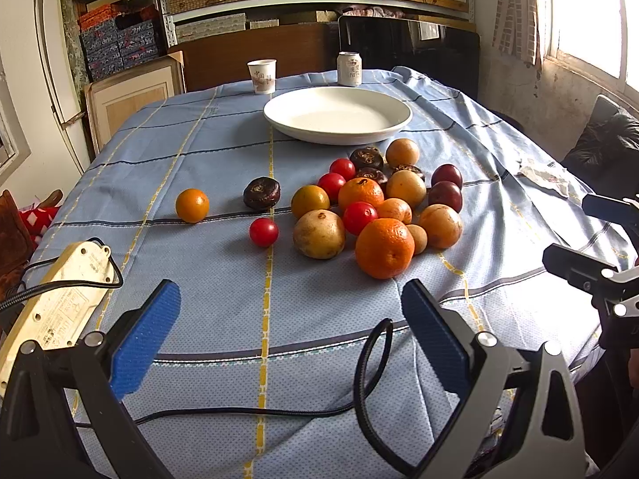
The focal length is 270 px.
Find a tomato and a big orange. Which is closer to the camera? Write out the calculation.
Tomato: pixel (359, 213), depth ≈ 22.4 cm
Big orange: pixel (386, 243), depth ≈ 18.7 cm
Comparison: 18.7 < 22.4
Closer: big orange
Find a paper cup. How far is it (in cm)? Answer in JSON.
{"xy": [261, 68], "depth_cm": 60.2}
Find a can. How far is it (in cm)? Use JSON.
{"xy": [349, 62], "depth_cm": 61.2}
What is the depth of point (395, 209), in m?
0.230
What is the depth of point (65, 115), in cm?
107.5
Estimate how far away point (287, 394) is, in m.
0.135
